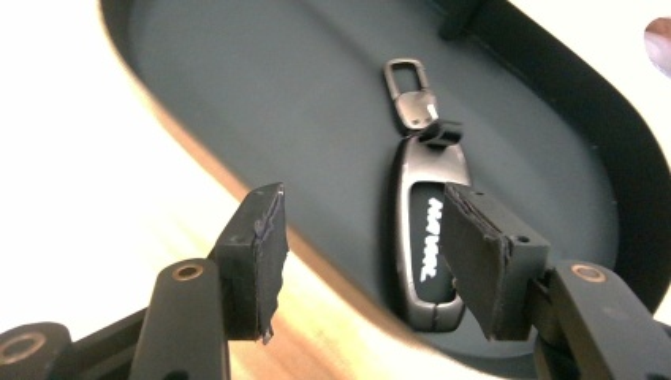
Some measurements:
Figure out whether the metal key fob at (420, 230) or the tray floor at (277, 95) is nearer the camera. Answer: Comparing how far the tray floor at (277, 95) and the metal key fob at (420, 230) are from the camera, the nearer is the metal key fob.
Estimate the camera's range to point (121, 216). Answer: In this image, the depth of point (121, 216) is roughly 6.2 inches.
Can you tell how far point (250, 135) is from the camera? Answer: The distance between the lens and point (250, 135) is 6.8 inches.
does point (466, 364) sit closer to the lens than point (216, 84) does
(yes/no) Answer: Yes.
